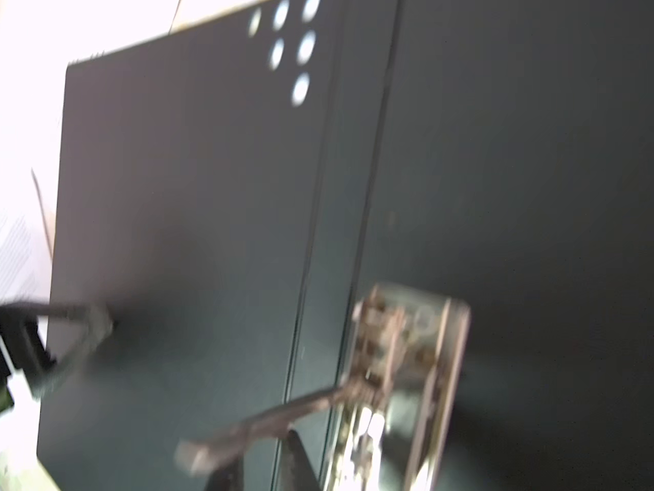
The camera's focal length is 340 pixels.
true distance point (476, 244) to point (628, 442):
0.053m
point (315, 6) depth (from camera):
0.137m
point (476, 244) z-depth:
0.110m
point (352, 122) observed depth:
0.128m
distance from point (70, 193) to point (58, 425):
0.170m
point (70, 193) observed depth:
0.228m
